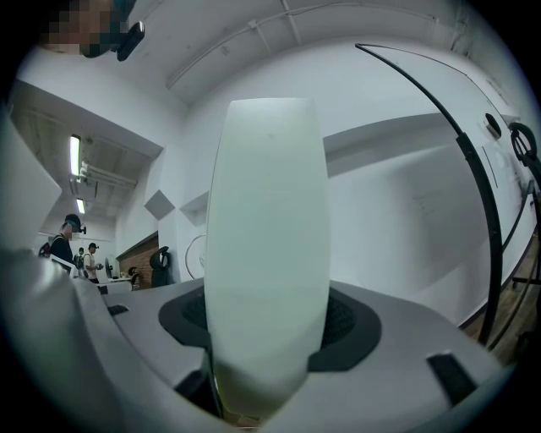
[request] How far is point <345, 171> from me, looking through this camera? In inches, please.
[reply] 25.9
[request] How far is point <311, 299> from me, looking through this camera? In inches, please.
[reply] 2.6
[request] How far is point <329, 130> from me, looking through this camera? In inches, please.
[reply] 22.5
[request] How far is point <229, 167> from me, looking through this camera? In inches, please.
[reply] 3.2
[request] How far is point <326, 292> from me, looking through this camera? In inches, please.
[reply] 2.7
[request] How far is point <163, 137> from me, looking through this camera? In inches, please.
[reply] 39.8
